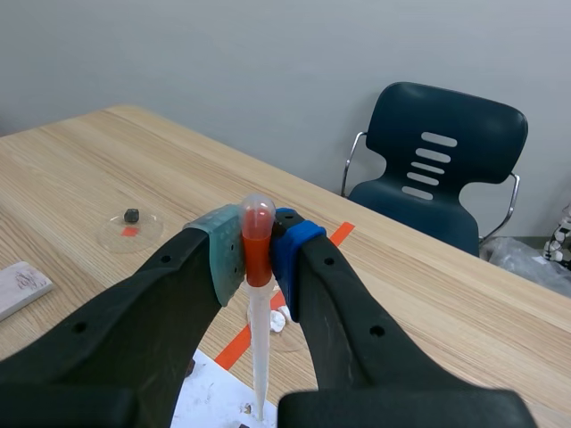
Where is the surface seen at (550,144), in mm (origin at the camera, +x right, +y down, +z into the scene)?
(973, -258, 1294)

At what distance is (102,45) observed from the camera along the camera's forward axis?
3.283ft

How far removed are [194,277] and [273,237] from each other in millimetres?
29

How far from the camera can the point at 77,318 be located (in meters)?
0.064

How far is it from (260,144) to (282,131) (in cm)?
9.4

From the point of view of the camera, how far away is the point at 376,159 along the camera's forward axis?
1.277 meters

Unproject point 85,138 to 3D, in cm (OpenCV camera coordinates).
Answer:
(-42.8, -15.4, 71.9)

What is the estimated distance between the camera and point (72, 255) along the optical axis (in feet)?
1.549

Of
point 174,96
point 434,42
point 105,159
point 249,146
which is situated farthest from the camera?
point 249,146

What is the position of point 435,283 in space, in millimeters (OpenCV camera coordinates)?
(211, 104, 508)

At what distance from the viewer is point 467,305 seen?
484mm

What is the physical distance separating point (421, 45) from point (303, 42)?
1.169 feet

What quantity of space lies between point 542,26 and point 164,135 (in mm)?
1113

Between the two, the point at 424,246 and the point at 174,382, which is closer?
the point at 174,382

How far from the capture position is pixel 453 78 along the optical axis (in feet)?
3.639

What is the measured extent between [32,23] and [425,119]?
1156 millimetres

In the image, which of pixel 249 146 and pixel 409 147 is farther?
pixel 249 146

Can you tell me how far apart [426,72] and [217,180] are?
816 mm

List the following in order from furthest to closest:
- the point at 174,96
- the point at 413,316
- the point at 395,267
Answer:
the point at 174,96 > the point at 395,267 > the point at 413,316

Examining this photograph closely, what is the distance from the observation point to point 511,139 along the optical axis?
38.62 inches

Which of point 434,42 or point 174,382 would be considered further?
point 434,42

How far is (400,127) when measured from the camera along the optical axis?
1.102m

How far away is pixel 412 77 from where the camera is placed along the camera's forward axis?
1106mm
